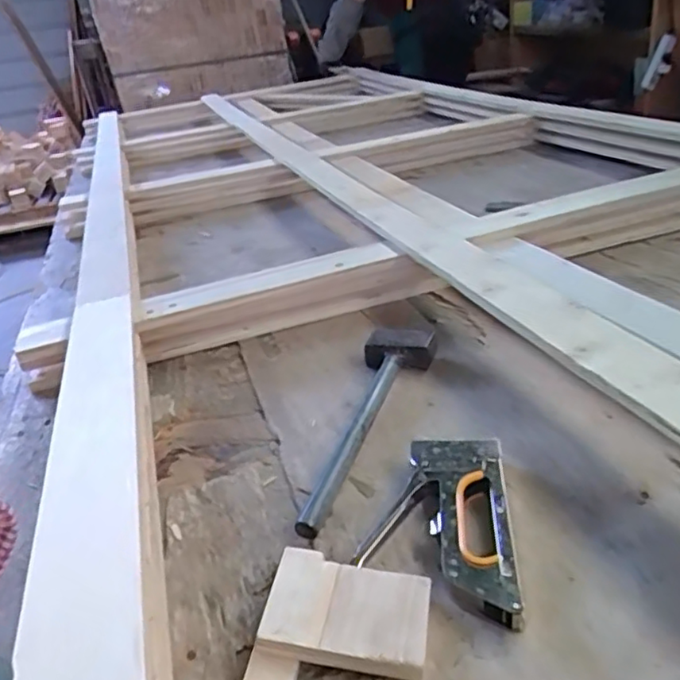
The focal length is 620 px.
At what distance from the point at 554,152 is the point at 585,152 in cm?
9.7

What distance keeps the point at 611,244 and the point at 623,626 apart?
2.418ft

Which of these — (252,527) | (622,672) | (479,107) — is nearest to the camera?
(622,672)

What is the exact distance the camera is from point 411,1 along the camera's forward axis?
2457 mm

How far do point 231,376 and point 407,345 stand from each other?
22.4 cm

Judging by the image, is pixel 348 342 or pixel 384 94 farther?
pixel 384 94

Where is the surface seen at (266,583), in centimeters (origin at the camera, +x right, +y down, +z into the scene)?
(-5.7, 19.0, 48.2)

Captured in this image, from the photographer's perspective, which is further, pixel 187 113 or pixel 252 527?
pixel 187 113

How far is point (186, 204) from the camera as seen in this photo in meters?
1.469

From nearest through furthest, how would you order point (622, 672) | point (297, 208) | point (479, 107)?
point (622, 672) < point (297, 208) < point (479, 107)

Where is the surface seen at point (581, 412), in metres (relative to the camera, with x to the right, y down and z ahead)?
(0.244, 0.073, 0.626)

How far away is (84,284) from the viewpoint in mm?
885

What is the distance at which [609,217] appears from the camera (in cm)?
99.5

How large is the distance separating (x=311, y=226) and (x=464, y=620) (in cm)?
99.5

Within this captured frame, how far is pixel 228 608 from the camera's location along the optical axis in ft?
1.522

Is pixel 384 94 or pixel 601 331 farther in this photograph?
pixel 384 94

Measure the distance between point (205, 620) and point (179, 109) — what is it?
254.9cm

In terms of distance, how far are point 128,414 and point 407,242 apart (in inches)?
19.05

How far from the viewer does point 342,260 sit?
857 millimetres

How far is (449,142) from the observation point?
167.3cm

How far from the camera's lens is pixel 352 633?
406 millimetres

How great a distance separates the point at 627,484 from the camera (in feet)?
1.740

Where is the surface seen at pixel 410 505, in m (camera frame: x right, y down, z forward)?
(0.061, 0.143, 0.535)
